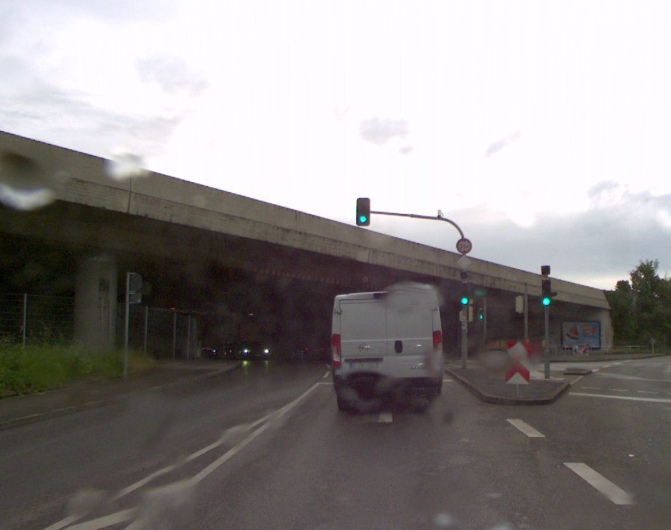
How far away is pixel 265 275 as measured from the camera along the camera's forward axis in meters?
29.7

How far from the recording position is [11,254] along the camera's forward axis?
26306 mm

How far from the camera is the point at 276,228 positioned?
2596cm

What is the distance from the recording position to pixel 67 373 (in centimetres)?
1510

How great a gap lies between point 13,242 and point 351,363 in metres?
18.6

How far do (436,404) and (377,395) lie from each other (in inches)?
41.6

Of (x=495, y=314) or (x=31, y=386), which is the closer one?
(x=31, y=386)

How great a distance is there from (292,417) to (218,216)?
15467 millimetres

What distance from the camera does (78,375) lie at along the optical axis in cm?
1563

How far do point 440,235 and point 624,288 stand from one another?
43.4m

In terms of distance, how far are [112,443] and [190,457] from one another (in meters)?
1.72

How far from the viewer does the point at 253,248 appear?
2733cm

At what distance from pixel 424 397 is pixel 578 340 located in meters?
48.6

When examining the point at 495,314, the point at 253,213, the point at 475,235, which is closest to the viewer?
the point at 475,235

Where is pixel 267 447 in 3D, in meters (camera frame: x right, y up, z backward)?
(-0.85, -2.34, -7.22)

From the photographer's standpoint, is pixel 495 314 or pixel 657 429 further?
pixel 495 314

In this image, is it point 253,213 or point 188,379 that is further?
point 253,213

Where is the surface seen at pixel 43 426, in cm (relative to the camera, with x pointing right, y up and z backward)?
(-474, -266, -959)

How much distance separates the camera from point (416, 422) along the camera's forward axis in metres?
8.90

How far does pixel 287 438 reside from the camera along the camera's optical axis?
7767 mm

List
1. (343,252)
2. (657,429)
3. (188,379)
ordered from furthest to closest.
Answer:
(343,252) → (188,379) → (657,429)

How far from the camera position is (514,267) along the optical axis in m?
40.7

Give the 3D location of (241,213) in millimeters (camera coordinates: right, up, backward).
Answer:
(-3836, 2091, -24775)
